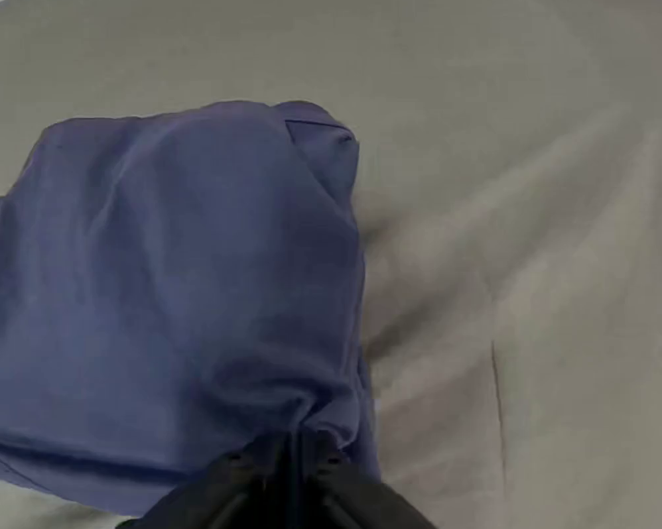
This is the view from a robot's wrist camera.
estimated 3D distance, pixel (469, 314) to pixel (500, 243) - 4.1 cm.
pixel (500, 243) camera depth - 16.8 cm.
3D dist pixel (192, 29) to pixel (225, 68) - 8.8 cm.
pixel (225, 68)/pixel (469, 314) closer to camera - Pixel (469, 314).
